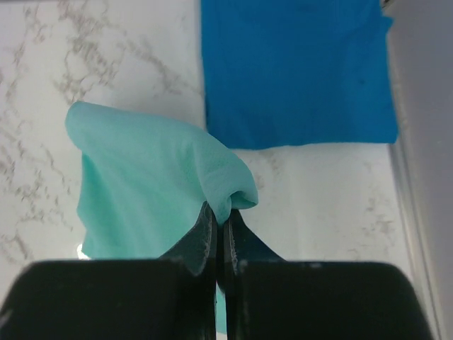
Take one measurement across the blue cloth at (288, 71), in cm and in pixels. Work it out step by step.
True size ~ 22.5 cm
Edge pixels: (204, 76), (387, 66)
Size in the image = sqrt((387 - 204)**2 + (76 - 66)**2) = 183 px
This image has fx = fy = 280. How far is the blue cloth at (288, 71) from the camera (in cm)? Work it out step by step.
Distance from the camera = focal length * true size / size in the image = 280 * 22.5 / 183 = 34.4 cm
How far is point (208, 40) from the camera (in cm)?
31.4
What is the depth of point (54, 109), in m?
0.303
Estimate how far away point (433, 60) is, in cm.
34.3
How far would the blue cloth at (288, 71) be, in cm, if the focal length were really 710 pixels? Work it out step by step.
Distance from the camera = focal length * true size / size in the image = 710 * 22.5 / 183 = 87.3 cm
